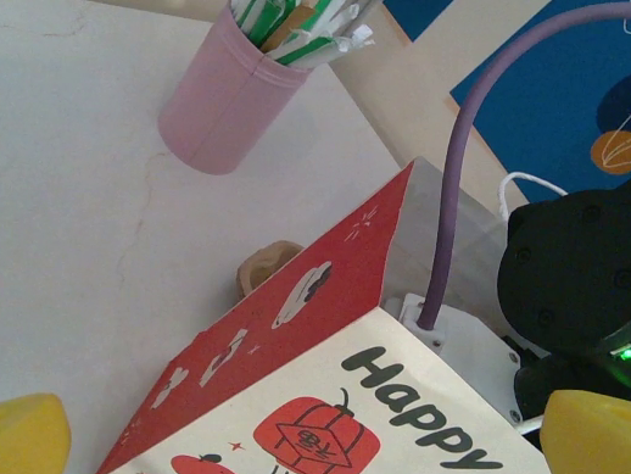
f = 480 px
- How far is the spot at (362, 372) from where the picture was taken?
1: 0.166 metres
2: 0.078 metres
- 1: 0.166 metres
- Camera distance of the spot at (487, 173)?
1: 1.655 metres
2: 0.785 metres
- 2: 0.785 metres
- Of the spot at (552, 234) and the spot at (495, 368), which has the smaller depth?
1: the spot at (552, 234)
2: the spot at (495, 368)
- 1: the spot at (552, 234)
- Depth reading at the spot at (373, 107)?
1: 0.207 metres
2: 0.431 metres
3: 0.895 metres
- 3: 0.895 metres
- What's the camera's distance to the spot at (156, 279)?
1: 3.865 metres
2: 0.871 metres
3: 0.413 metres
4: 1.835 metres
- 3: 0.413 metres
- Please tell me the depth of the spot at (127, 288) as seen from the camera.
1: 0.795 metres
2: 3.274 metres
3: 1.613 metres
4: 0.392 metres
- 4: 0.392 metres
